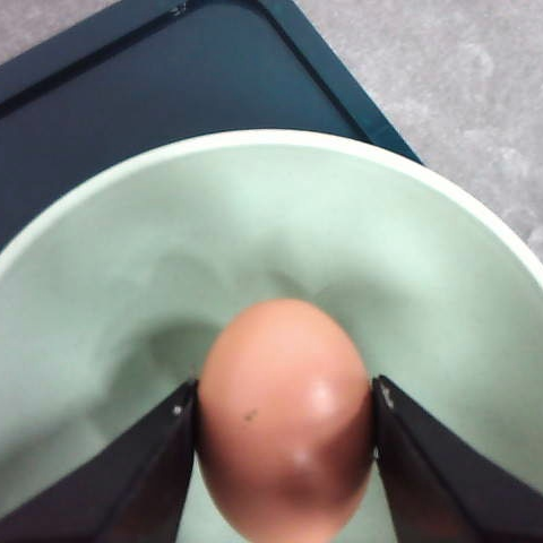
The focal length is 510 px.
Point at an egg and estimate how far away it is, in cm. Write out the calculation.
Location: (284, 395)
Endpoints: (199, 421), (372, 421)
Span in pixels = 372 - 199 = 173 px
Real span ≈ 3.8 cm
Distance = focal length * real span / span in pixels = 510 * 3.8 / 173 = 11.2 cm
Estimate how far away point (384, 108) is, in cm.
18.6
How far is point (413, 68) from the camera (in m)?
0.191
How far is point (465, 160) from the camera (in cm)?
18.5
